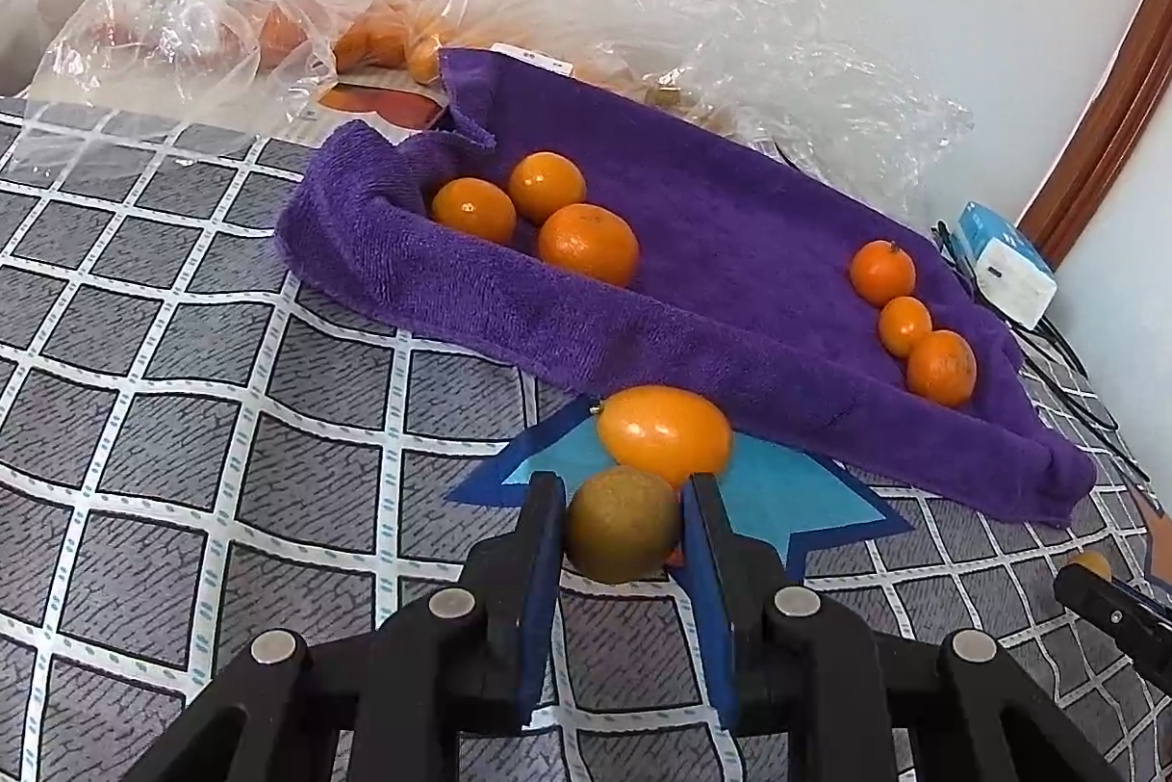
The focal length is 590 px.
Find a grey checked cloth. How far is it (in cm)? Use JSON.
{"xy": [150, 442], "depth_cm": 11.6}
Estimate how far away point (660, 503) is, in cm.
11.4
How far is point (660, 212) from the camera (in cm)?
31.2
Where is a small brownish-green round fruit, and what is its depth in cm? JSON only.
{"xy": [622, 524], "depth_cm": 11.0}
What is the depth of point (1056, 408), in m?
0.37
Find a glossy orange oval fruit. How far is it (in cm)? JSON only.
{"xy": [665, 434], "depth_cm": 16.9}
